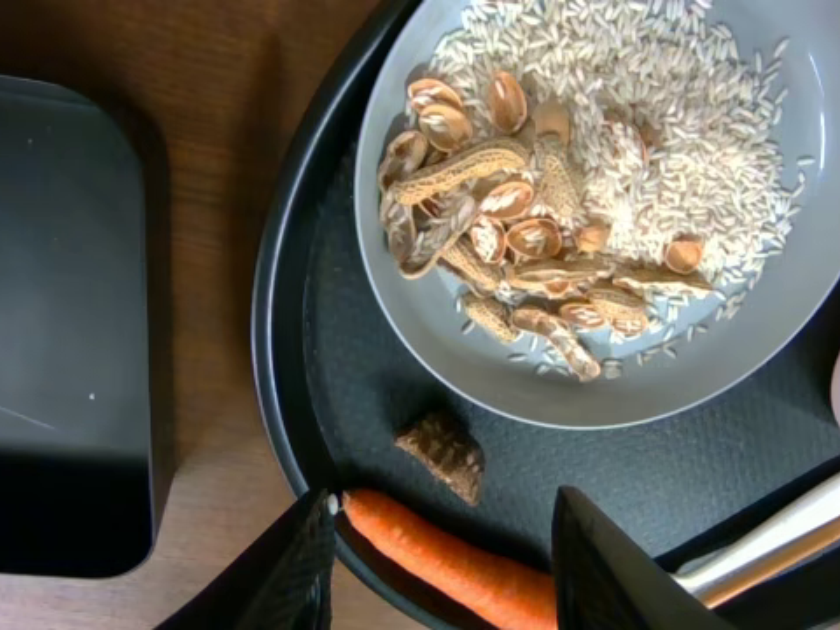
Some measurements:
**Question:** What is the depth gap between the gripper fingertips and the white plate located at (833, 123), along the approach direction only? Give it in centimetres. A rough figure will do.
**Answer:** roughly 14 cm

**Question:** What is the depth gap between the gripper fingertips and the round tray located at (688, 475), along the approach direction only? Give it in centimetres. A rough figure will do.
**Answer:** roughly 14 cm

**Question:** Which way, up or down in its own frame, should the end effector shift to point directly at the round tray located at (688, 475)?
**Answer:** down

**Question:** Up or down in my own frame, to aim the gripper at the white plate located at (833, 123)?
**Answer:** up

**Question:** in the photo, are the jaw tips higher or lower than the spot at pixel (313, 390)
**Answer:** lower

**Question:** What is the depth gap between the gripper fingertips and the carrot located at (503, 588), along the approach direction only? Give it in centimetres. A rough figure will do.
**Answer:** roughly 11 cm

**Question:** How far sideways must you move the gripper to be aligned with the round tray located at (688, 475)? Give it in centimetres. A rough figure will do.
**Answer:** 12 cm right

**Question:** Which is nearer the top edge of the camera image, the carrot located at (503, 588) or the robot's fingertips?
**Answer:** the robot's fingertips

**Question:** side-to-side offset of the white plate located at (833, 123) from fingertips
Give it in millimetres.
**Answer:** 140 mm right

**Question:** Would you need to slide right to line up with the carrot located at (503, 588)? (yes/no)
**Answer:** yes

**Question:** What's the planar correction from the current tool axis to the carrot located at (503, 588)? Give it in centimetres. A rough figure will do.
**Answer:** 3 cm right and 16 cm down

